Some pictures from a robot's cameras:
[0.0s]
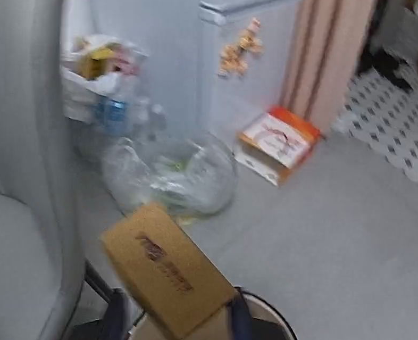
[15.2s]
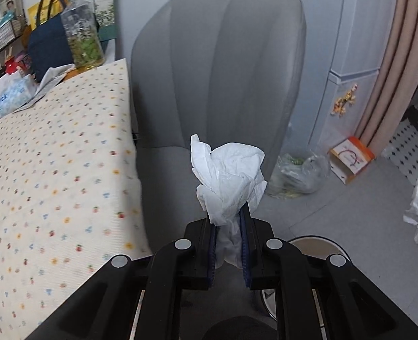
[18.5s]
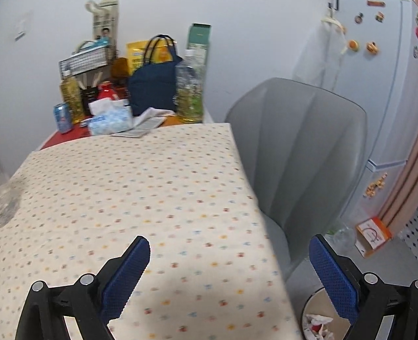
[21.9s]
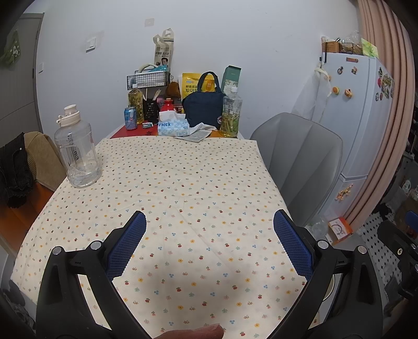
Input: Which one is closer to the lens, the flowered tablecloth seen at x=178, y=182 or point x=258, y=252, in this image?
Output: point x=258, y=252
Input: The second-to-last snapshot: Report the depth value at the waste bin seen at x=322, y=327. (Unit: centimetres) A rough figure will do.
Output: 50 cm
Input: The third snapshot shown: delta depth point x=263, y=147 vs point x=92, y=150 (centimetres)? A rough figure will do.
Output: 16 cm
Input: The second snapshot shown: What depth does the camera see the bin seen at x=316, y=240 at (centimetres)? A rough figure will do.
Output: 44 cm
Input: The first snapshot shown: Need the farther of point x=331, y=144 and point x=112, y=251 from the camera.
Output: point x=331, y=144
